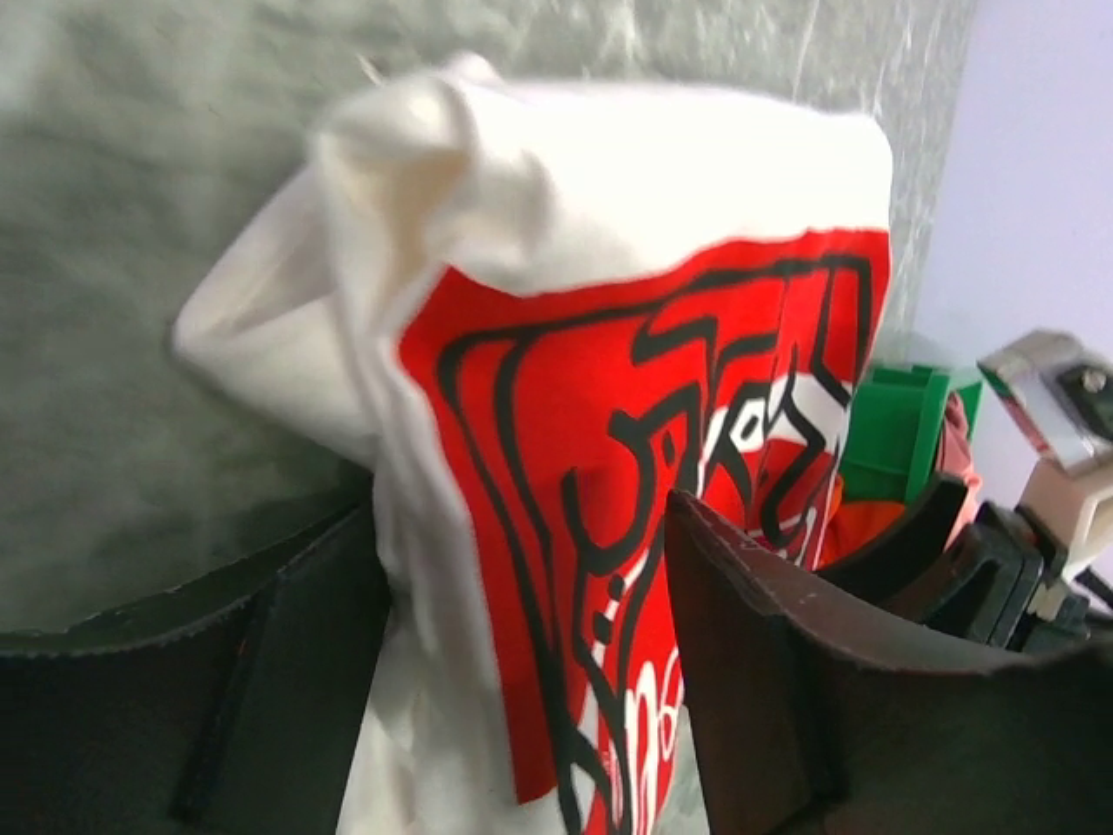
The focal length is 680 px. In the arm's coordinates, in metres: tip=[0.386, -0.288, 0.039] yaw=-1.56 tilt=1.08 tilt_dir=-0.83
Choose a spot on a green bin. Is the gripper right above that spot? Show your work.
Green bin: at (896, 427)
Going straight down, the gripper lands at: (526, 502)
Offset right in the image: about 0.348 m
Offset up in the image: about -0.055 m (measured in the arm's xy plane; from this camera angle, the point appears above the landing spot)
Image right, in the arm's axes = (cos(yaw), sin(yaw)) = (cos(-1.56), sin(-1.56)) = (0.011, -1.000)
Image up, in the arm's axes = (-sin(yaw), cos(yaw)) = (1.000, 0.011)
Move = offset right * image right + offset up * image up = 0.348 * (0.011, -1.000) + (-0.055) * (1.000, 0.011) = (-0.051, -0.349) m
Goal = tip + move = (0.386, -0.288) + (-0.051, -0.349) = (0.335, -0.637) m
Distance to move = sqrt((-0.051)^2 + (-0.349)^2) = 0.353 m
Lined up (within 0.02 m)? 0.353 >= 0.02, so no
